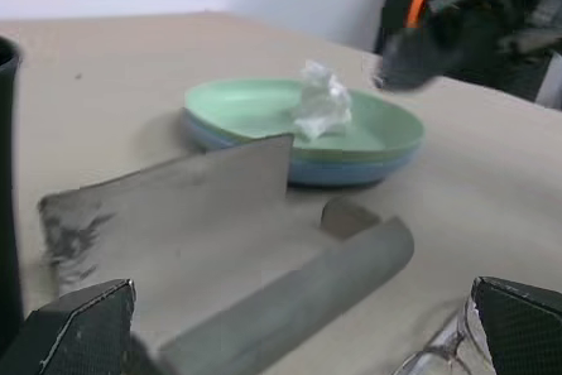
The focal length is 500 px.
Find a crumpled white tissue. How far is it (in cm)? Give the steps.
Position in the image: (322, 95)
Opposite edges: (316, 139), (331, 72)
Apparent size = √((331 - 316)² + (139 - 72)²) = 69 px
True size ≈ 5.1 cm
Depth = focal length · true size / apparent size = 500 · 5.1 / 69 = 37.0 cm
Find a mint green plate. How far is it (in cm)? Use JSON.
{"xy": [274, 119], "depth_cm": 43.2}
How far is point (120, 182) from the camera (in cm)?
19.3
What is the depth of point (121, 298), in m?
0.095
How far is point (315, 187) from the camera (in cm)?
33.8
